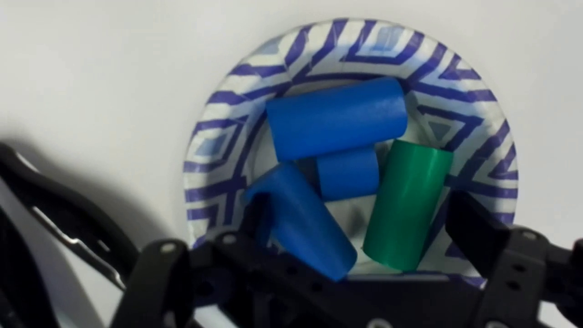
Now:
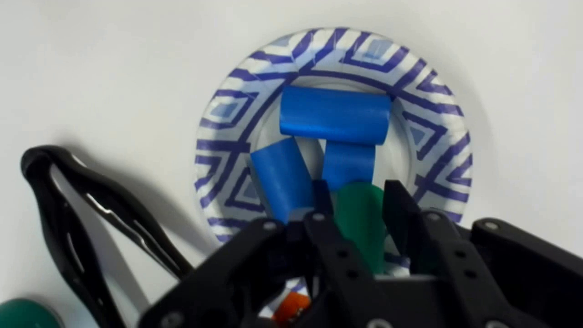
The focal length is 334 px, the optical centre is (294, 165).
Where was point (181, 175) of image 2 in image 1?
[170, 191]
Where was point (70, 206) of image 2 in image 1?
[9, 221]
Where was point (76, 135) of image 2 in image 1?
[25, 128]
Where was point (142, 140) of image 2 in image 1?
[121, 142]
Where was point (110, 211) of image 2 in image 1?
[74, 236]
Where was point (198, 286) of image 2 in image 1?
on the gripper
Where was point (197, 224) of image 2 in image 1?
hidden
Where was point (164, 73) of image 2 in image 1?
[160, 60]
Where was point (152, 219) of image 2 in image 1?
[132, 248]
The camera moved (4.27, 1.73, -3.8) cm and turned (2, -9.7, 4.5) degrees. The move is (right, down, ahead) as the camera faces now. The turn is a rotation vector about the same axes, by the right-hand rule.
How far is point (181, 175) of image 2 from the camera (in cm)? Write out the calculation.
Same point in image 1: (170, 191)
Lens distortion: small
Corrected for the turn = (170, 191) rotated by (-2, 9.7, -4.5) degrees = (233, 208)
Shift in x = 233 - 181 = 52 px
Pixels from centre = 233 - 294 = -61 px
Depth = (focal length * move right - pixels from centre * move ahead) / shift = (334 * 4.27 - (-61) * (-3.8)) / 52 = (1426.18 - 231.8) / 52 = 1194.38 / 52 = 23.0 cm
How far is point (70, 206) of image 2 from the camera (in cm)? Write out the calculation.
Same point in image 1: (9, 221)
Lens distortion: small
Corrected for the turn = (9, 221) rotated by (-2, 9.7, -4.5) degrees = (98, 244)
Shift in y = 244 - 206 = 38 px
Pixels from centre = 244 - 165 = 79 px
Depth = (focal length * move down - pixels from centre * move ahead) / shift = (334 * 1.73 - 79 * (-3.8)) / 38 = (577.82 - (-300.2)) / 38 = 878.02 / 38 = 23.1 cm
